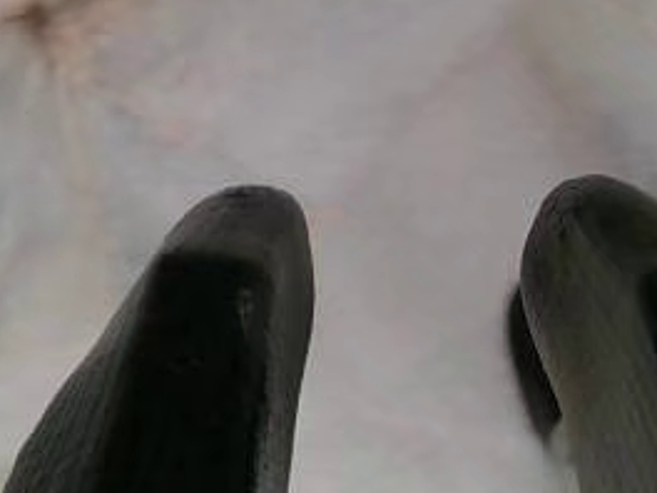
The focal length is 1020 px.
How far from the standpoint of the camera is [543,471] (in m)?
0.663

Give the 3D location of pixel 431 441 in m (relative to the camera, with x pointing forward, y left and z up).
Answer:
(0.676, -0.068, -0.127)

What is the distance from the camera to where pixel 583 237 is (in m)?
0.090

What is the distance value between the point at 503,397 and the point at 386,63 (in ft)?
0.777

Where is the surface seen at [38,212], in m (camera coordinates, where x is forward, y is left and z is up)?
(0.738, 0.209, 0.025)

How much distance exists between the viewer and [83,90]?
735 mm

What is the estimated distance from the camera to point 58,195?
735 mm

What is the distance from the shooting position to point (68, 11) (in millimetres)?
743

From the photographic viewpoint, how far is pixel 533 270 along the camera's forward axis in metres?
0.108

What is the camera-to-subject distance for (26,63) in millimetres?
749

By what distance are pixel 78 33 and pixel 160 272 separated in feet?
2.300

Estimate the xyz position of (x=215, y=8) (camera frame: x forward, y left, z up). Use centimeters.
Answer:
(71.7, 8.1, 17.0)

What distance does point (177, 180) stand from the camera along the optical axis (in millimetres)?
717

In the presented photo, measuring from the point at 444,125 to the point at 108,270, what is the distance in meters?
0.257

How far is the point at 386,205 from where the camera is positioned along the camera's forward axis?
2.262ft
